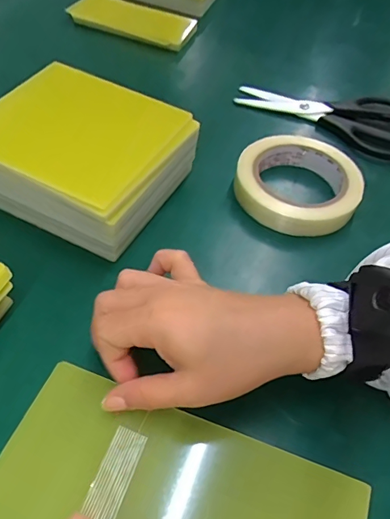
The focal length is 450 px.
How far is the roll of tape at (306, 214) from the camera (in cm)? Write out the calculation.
Edge pixels: (233, 185), (364, 185)
Real size: about 11.7 cm
Size in the image = 364 - 233 = 131 px
Depth = focal length * real size / size in the image = 450 * 11.7 / 131 = 40.2 cm
